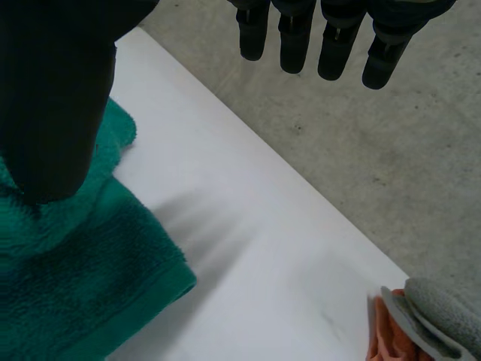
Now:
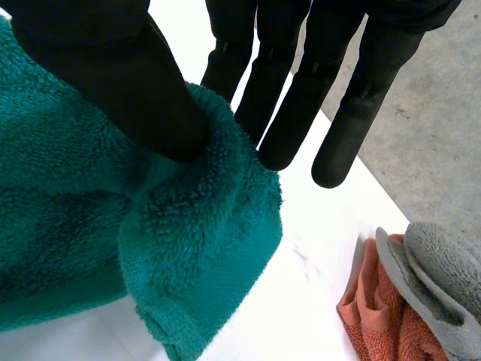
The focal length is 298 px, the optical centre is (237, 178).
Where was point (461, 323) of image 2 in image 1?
[460, 356]
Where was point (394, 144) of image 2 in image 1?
[377, 207]
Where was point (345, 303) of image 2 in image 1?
[372, 356]
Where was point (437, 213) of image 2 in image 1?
[427, 262]
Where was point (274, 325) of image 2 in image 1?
out of view
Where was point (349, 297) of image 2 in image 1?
[374, 350]
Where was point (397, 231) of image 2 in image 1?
[398, 285]
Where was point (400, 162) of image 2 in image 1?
[385, 222]
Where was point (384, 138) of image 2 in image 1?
[368, 203]
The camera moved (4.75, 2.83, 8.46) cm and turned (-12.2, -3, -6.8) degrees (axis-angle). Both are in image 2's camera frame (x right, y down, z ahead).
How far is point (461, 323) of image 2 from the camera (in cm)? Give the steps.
Same point in image 1: (460, 356)
Lens distortion: small
Without the rotation = (460, 356) rotated by (12.2, 3, 6.8) degrees = (442, 307)
Shift in x = 442 − 461 = -19 px
Pixels from centre = 442 − 237 = 205 px
Depth = (focal length × move right − pixels from centre × move ahead) ÷ shift = (298 × 4.75 − 205 × 8.46) ÷ (-19) = (1415.5 − 1734.3) ÷ (-19) = -318.8 ÷ (-19) = 16.8 cm
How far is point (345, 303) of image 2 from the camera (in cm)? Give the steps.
Same point in image 1: (372, 356)
Lens distortion: small
Without the rotation = (372, 356) rotated by (12.2, 3, 6.8) degrees = (360, 295)
Shift in x = 360 − 345 = 15 px
Pixels from centre = 360 − 237 = 123 px
Depth = (focal length × move right − pixels from centre × move ahead) ÷ shift = (298 × 4.75 − 123 × 8.46) ÷ 15 = (1415.5 − 1040.58) ÷ 15 = 374.92 ÷ 15 = 25.0 cm
